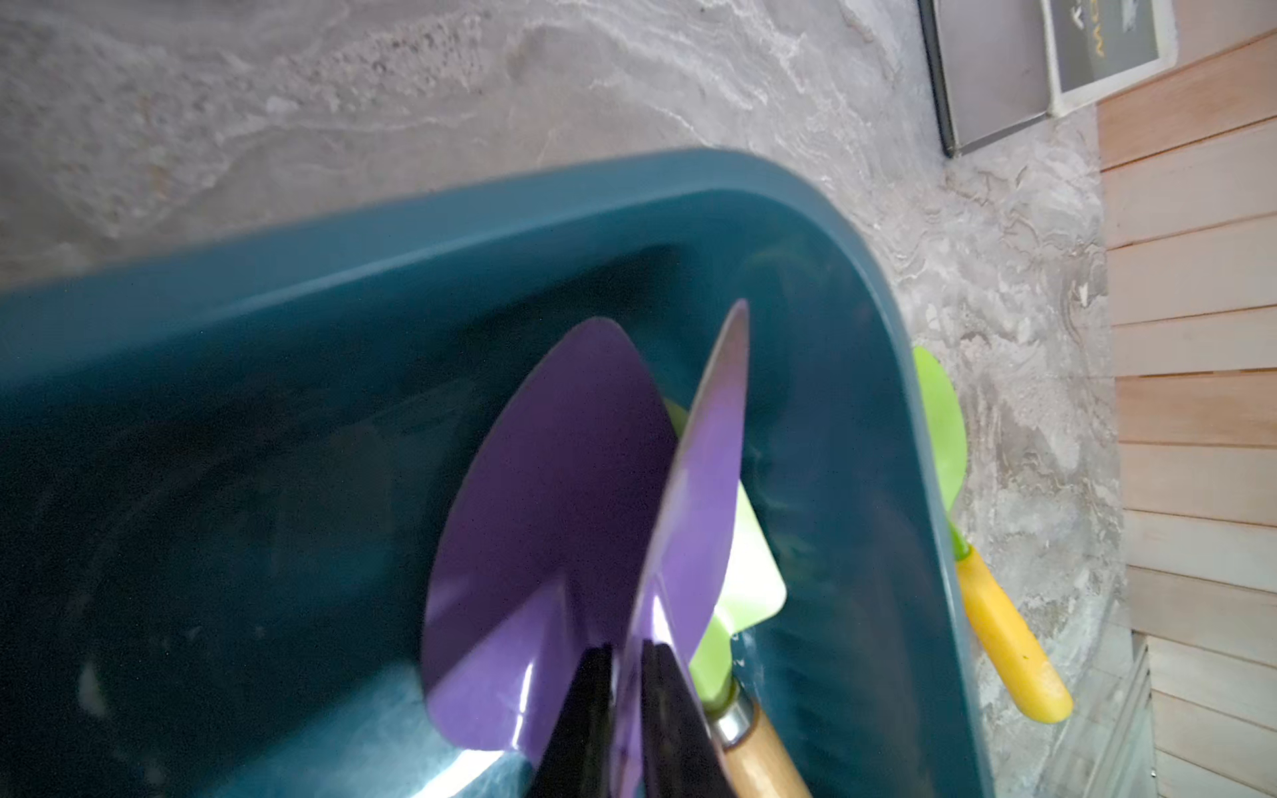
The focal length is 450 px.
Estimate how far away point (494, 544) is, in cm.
10.5
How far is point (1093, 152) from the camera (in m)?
0.362
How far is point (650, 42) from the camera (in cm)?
13.5
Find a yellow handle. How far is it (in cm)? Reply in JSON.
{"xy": [1039, 693], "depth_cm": 23.2}
